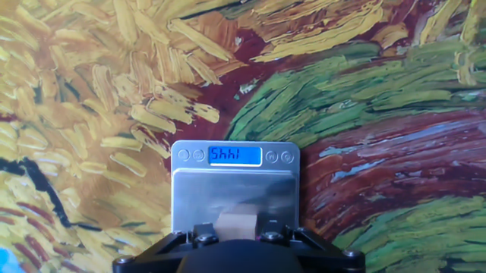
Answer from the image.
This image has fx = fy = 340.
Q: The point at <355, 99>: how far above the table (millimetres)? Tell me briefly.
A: Relative to the table, the height of the point at <355, 99> is 0 millimeters.
